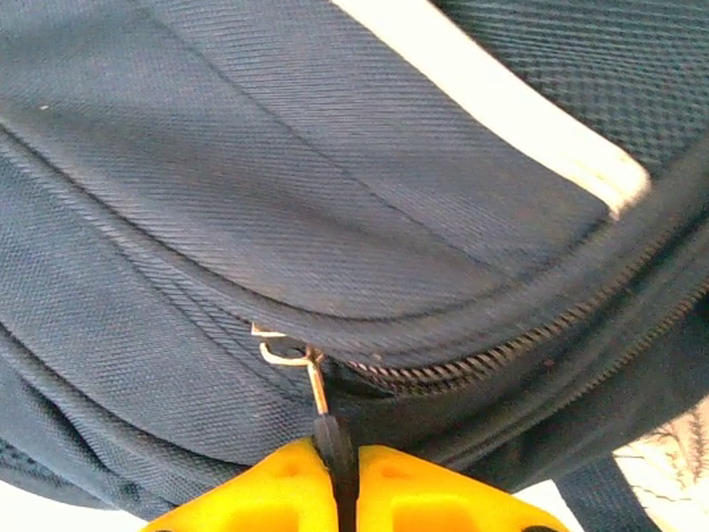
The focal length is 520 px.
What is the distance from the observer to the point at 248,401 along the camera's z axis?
0.298 ft

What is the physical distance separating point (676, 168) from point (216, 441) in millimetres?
89

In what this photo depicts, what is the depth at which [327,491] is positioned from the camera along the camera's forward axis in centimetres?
7.2

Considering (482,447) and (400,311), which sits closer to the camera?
(400,311)

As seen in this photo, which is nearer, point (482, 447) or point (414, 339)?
point (414, 339)

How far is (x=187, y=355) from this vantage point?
0.092m

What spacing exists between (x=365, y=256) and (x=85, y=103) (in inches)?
2.31

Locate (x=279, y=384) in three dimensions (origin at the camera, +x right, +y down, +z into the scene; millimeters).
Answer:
(-13, 21, 90)

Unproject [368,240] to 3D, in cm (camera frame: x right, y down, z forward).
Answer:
(0.2, -0.4, 8.2)

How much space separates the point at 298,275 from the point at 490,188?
0.107 ft

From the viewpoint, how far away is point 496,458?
0.118 metres

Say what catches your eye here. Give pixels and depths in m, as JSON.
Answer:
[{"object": "metal link", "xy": [315, 376], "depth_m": 0.085}]

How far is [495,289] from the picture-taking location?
7.9 centimetres

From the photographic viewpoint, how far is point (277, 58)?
0.084 m

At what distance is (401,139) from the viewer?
8.3 cm

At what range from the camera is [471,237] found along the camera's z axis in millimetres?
80

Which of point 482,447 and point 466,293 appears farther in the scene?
point 482,447

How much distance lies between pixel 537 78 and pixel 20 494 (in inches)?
9.92
